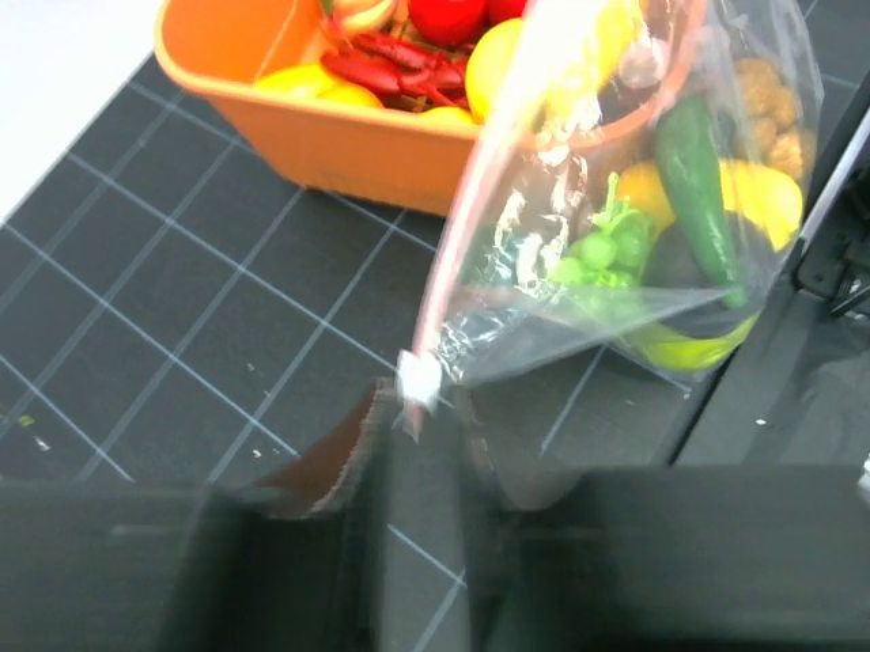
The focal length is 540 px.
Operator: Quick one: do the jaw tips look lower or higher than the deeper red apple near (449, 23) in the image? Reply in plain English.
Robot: In the image, the jaw tips appear lower than the deeper red apple near (449, 23).
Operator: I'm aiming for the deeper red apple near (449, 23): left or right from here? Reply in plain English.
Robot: I'm going with right.
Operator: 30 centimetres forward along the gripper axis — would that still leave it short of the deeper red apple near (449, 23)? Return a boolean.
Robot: true
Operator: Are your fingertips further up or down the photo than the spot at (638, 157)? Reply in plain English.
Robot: In the photo, the fingertips appear further down.
